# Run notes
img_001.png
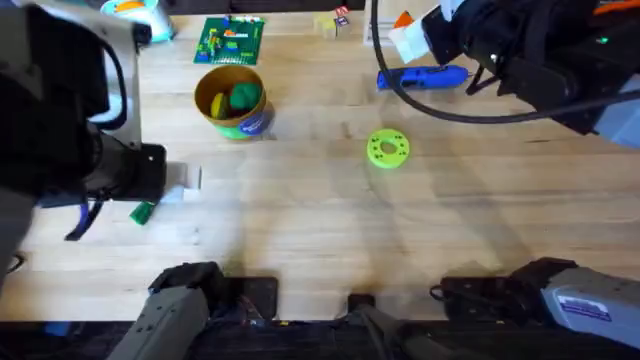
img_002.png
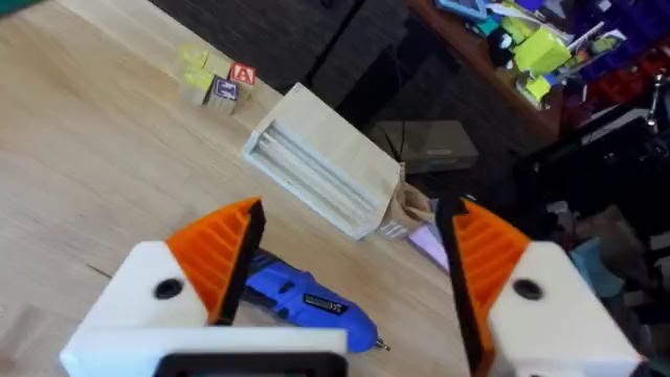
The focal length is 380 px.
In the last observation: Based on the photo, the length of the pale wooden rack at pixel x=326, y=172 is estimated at 18.8 centimetres.
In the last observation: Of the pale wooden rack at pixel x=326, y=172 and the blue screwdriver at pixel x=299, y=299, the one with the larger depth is the pale wooden rack.
